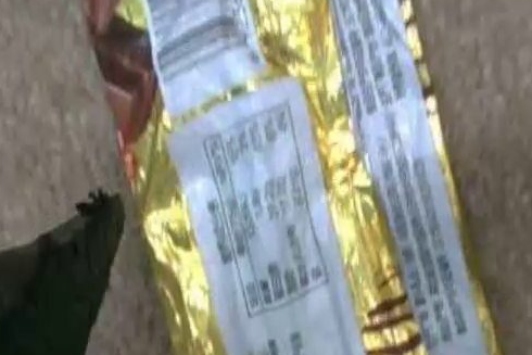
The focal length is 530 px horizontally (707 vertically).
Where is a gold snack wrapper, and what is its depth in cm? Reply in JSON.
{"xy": [248, 5], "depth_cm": 13.0}
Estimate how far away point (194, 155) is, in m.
0.129
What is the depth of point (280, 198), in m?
0.128
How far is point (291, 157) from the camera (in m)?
0.129
